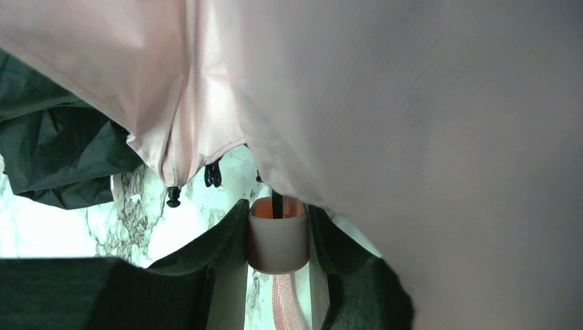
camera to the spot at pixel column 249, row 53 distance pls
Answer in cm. 14.6cm
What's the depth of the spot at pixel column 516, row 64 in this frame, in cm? 12.5cm
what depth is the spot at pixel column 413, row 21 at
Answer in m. 0.129m
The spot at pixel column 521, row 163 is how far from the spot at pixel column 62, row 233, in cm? 30.8cm
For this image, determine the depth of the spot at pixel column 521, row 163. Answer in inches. 5.1in
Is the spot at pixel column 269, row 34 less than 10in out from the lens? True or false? True
